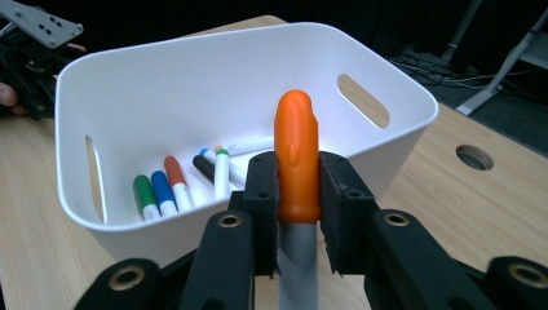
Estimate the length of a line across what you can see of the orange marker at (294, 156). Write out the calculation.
Actual size ≈ 1.5 cm
Edges: (277, 157), (318, 156)
Size in pixels = √((318 - 277)² + (157 - 156)²) = 41 px
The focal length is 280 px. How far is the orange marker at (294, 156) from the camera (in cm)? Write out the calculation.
Distance = focal length × actual size / size in pixels = 280 × 1.5 / 41 = 10.2 cm
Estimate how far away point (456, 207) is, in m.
0.330
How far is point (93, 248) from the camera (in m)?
0.267
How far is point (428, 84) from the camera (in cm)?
174.6
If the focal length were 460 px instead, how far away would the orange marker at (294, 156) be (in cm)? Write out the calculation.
Distance = focal length × actual size / size in pixels = 460 × 1.5 / 41 = 16.8 cm
